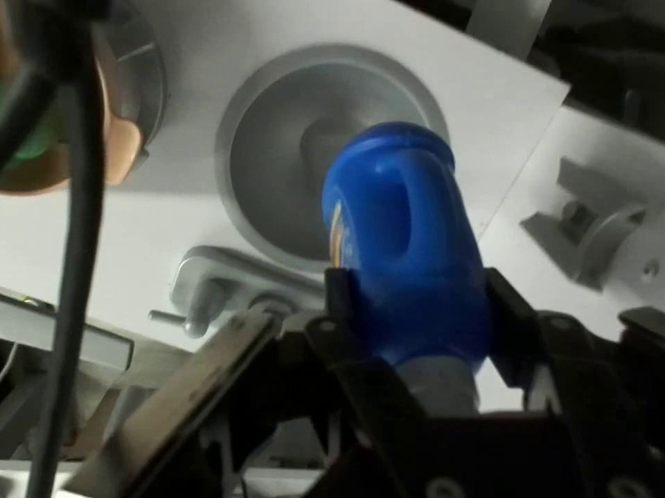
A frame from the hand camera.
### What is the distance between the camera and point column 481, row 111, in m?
around 0.335 m

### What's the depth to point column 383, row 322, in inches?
around 5.4 in

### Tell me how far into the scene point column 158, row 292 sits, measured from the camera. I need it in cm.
around 39.7 cm

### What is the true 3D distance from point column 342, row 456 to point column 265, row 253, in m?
around 0.299 m

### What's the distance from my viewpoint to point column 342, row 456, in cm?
around 8.6 cm

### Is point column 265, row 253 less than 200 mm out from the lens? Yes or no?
no

